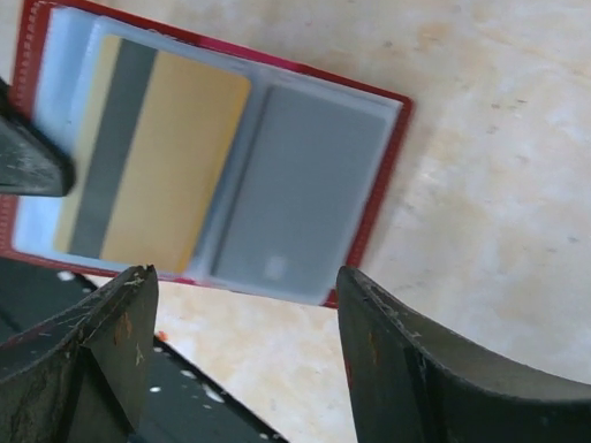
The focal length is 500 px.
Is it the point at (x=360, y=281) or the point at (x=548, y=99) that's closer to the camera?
point at (x=360, y=281)
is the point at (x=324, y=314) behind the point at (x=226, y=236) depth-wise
Yes.
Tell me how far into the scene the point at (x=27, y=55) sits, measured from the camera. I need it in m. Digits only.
0.153
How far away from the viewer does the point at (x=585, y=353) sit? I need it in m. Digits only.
0.209
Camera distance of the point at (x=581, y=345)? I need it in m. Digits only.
0.210
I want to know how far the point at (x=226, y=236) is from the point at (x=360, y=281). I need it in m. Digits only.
0.086
